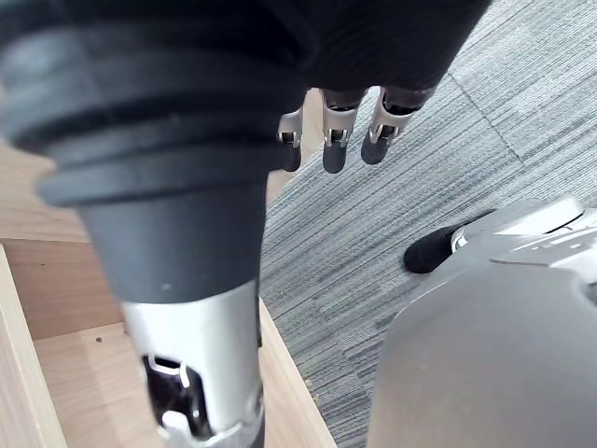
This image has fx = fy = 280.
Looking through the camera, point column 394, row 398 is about 118 mm away.
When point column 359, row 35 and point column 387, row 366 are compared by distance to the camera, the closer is point column 359, row 35.
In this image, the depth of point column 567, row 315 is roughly 89 mm.
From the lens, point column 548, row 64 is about 487 mm away.
